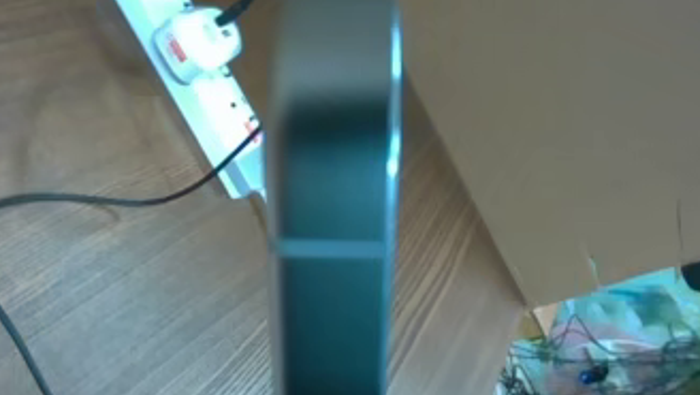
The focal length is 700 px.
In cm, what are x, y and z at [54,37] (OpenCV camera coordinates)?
(-21.0, -11.3, 49.3)

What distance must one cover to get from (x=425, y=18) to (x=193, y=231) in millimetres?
490

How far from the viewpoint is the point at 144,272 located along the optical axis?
0.48 m

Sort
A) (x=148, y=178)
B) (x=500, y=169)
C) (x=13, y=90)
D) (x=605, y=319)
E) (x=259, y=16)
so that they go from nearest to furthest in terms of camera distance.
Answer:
(x=13, y=90), (x=148, y=178), (x=259, y=16), (x=500, y=169), (x=605, y=319)

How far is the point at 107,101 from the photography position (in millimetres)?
511

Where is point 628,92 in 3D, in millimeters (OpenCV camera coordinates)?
(326, -122, 825)

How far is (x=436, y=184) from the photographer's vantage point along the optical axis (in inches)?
34.97

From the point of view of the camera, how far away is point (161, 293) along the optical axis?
0.49 meters

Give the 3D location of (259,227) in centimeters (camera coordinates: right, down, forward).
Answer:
(-7.8, 2.6, 59.3)

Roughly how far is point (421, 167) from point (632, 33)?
28.4 cm

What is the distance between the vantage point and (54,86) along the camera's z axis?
0.48 meters

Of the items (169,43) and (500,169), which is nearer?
(169,43)

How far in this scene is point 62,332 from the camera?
0.42 meters

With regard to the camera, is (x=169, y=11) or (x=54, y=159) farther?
(x=169, y=11)

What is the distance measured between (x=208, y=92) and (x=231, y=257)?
13.3 centimetres

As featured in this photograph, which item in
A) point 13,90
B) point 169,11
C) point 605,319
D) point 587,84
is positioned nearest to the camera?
point 13,90

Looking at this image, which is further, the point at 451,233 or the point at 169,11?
the point at 451,233

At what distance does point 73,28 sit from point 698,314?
2.34 metres

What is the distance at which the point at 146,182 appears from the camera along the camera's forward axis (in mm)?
511

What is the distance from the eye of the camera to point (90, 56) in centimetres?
51.3

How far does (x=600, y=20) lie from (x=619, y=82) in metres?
0.07

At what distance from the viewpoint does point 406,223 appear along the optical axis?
31.35 inches

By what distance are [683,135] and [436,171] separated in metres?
0.29
